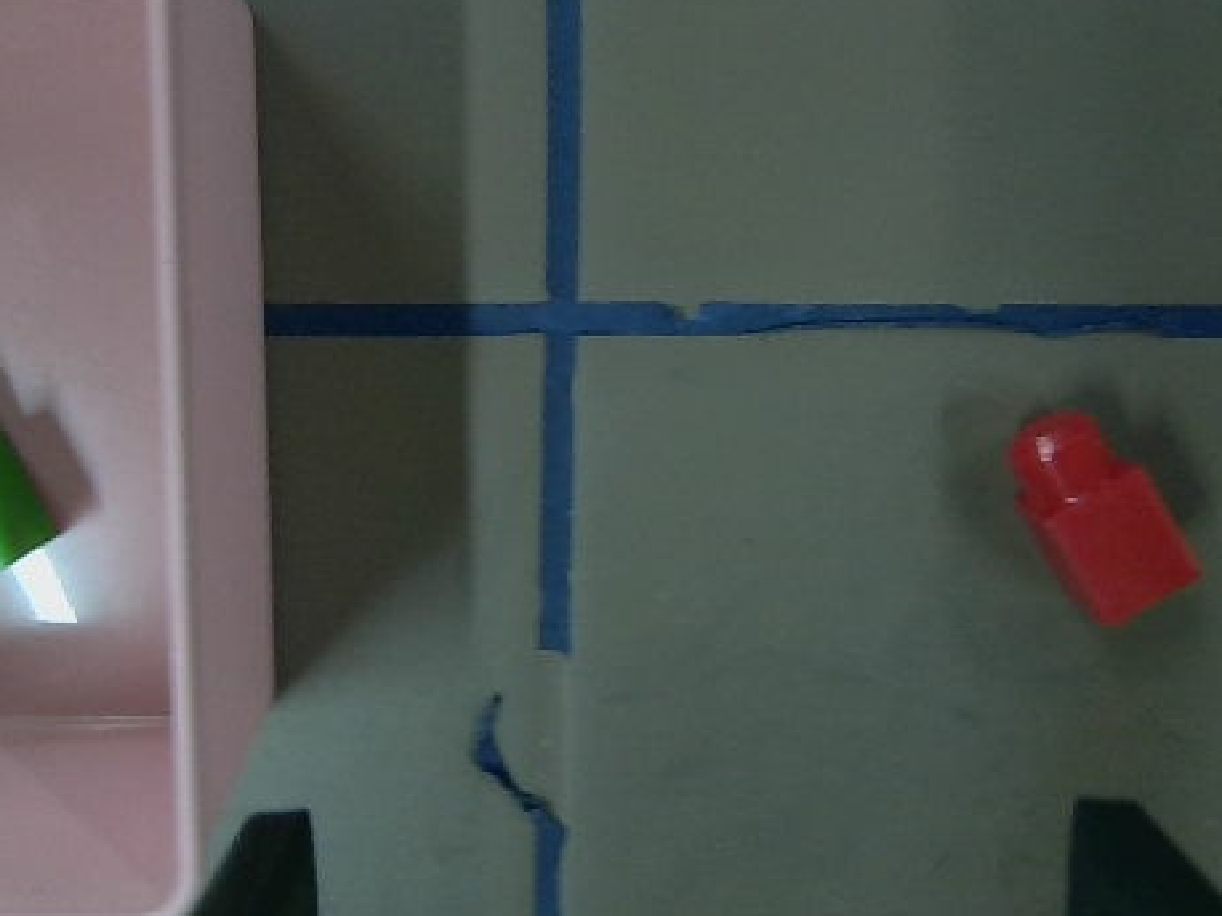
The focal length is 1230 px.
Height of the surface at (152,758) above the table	2.6 cm
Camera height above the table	36.7 cm
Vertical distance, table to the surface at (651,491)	0.0 cm
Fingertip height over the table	21.8 cm
